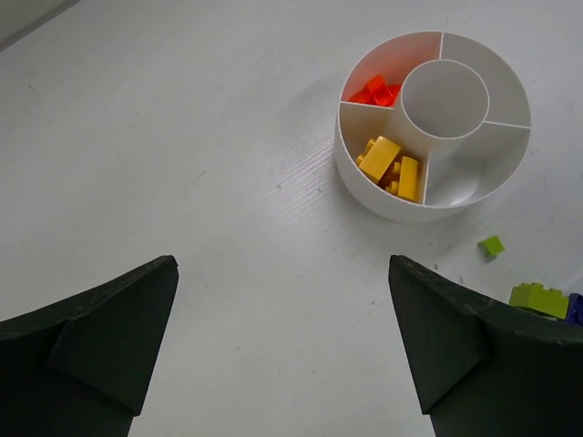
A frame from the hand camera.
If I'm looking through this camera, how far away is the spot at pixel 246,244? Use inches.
14.0
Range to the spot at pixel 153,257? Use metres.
0.359
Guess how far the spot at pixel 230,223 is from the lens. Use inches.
14.2
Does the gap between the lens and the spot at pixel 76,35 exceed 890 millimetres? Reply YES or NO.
NO
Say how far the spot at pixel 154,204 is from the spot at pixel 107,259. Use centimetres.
7.3
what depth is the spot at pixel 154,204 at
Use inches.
14.6
